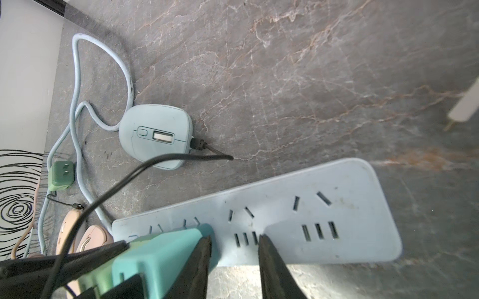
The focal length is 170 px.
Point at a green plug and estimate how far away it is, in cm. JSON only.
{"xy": [62, 173], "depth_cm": 30.4}
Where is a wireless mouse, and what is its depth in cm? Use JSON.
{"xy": [155, 132], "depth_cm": 15.6}
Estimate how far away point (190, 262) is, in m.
0.072
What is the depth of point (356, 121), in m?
0.104
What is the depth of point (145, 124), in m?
0.158
